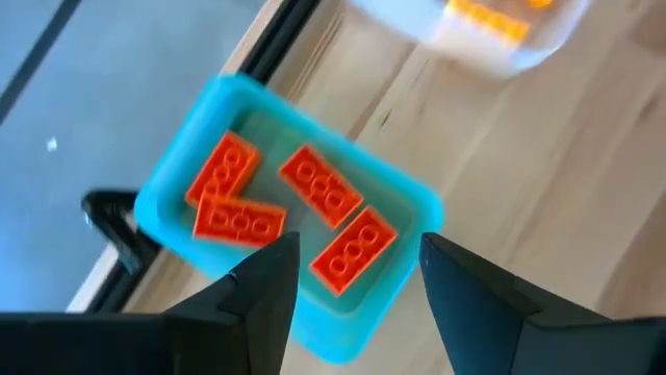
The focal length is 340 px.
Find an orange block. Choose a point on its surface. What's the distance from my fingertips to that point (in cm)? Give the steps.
Where the fingertips would meet: at (366, 249), depth ≈ 11.0 cm
Orange block: at (232, 163), depth ≈ 27.5 cm
Forward = object depth - fingertip depth = 27.5 - 11.0 = 16.5 cm
Right of the fingertips ≈ -9.4 cm
Down from the fingertips ≈ -4.2 cm
Distance = √(forward² + right² + down²) = √(16.5² + (-9.4)² + (-4.2)²) = 19.4 cm
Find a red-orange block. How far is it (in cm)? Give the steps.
Pixel: (366, 238)
Opposite edges: (323, 281), (384, 220)
Apparent size = √((384 - 323)² + (281 - 220)²) = 86 px
Real size ≈ 6.5 cm
Depth = focal length · real size / apparent size = 340 · 6.5 / 86 = 25.7 cm
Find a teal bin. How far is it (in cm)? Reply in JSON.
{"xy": [334, 324], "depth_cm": 27.5}
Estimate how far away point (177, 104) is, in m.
1.217
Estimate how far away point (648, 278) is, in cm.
25.0
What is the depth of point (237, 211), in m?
0.264
